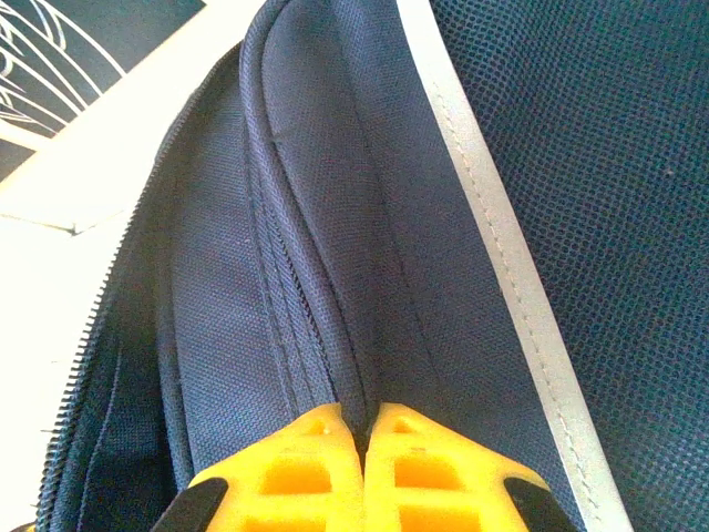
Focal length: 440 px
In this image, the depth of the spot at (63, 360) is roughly 64.5 cm.
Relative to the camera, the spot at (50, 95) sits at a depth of 44.2 cm.
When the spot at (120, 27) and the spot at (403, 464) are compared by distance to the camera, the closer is the spot at (403, 464).
